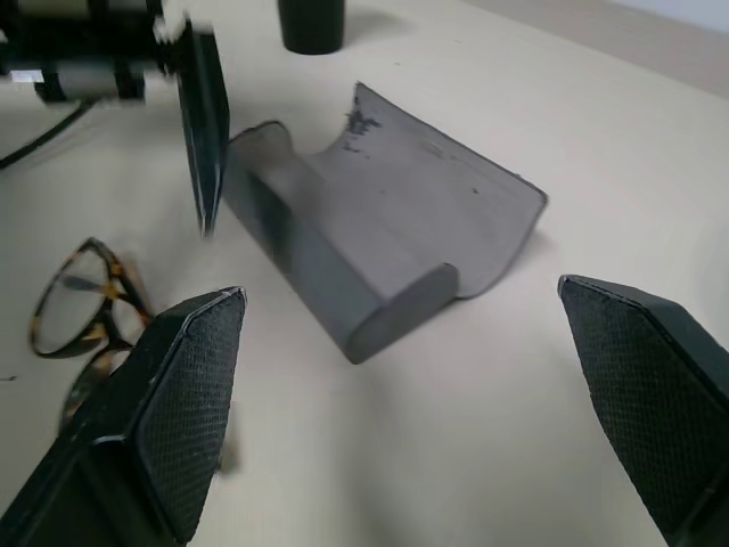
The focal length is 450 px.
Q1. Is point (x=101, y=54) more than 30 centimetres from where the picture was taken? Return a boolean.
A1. false

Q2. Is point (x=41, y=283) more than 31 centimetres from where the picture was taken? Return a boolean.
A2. false

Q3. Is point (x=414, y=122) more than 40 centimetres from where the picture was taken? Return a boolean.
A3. false

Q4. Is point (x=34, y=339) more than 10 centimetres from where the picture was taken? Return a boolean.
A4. true

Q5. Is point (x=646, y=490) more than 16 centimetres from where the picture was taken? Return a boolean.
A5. false

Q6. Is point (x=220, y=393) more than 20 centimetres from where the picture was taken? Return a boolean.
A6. false

